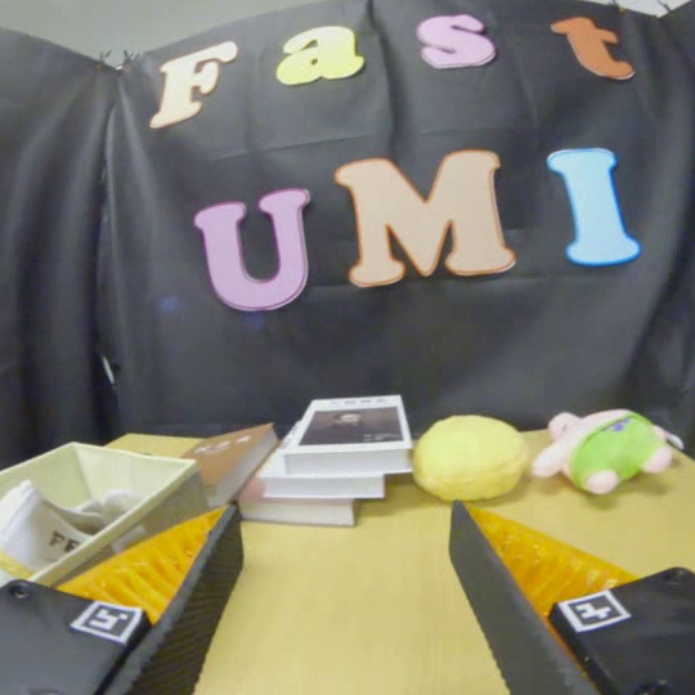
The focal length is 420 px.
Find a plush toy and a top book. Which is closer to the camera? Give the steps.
Plush toy: at (610, 445), depth ~ 47.3 cm
Top book: at (353, 439), depth ~ 57.0 cm
Depths: 47.3 < 57.0
Closer: plush toy
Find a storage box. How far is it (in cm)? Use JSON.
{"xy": [84, 471], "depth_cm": 42.5}
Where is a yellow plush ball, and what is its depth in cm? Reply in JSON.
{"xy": [472, 454], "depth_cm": 53.4}
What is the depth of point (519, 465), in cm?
52.9
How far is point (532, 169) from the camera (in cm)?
83.9
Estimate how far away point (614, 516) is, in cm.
41.8
